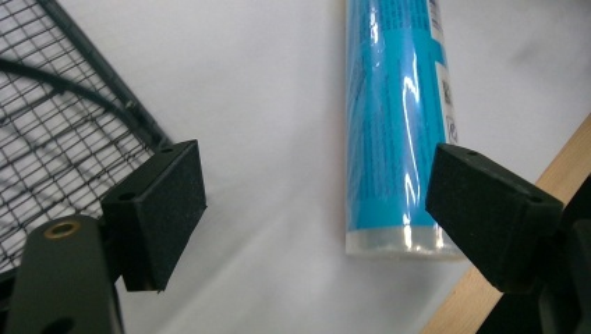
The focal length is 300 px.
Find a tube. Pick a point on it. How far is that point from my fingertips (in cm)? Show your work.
Where the fingertips would meet: at (308, 154), depth ≈ 10.8 cm
Tube: at (397, 125), depth ≈ 14.8 cm
Forward = object depth - fingertip depth = 14.8 - 10.8 = 4.0 cm
Right of the fingertips ≈ 4.5 cm
Down from the fingertips ≈ -1.6 cm
Distance = sqrt(forward^2 + right^2 + down^2) = sqrt(4.0^2 + 4.5^2 + (-1.6)^2) = 6.2 cm
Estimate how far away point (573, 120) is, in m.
0.223
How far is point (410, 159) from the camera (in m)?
0.142
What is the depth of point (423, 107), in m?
0.149
